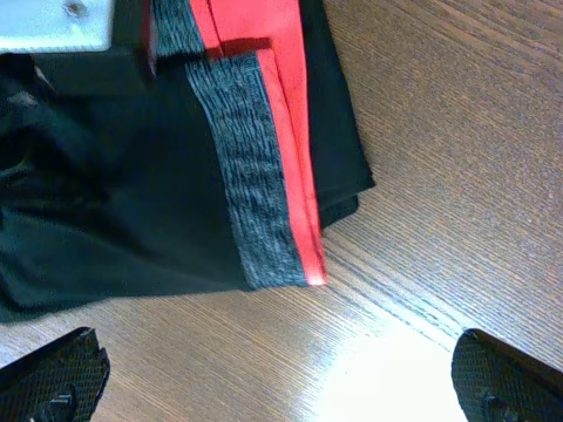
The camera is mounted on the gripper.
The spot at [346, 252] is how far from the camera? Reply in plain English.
The spot at [346, 252] sits 10.0 inches from the camera.
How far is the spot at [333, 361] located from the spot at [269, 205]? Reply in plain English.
The spot at [333, 361] and the spot at [269, 205] are 5.1 inches apart.
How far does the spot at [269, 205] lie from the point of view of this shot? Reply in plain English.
The camera sees the spot at [269, 205] at a depth of 8.9 inches.
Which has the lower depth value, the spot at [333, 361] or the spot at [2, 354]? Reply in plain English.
For the spot at [333, 361] versus the spot at [2, 354], closer to the camera is the spot at [333, 361].
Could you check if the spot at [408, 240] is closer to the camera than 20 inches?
Yes
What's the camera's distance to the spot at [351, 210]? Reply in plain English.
The distance from the camera to the spot at [351, 210] is 9.7 inches.
